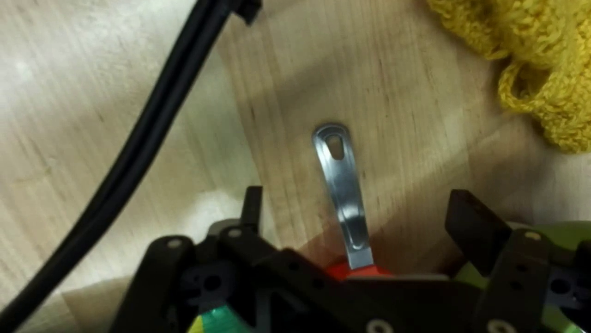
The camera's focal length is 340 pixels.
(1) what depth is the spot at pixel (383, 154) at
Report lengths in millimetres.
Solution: 196 mm
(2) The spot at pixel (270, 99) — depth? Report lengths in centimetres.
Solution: 16.7 cm
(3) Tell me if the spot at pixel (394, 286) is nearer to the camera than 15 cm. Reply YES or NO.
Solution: YES
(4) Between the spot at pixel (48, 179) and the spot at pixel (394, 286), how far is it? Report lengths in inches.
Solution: 5.7 in
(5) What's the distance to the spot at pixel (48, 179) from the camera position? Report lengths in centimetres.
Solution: 14.5 cm
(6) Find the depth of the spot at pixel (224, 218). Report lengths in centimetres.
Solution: 17.3 cm
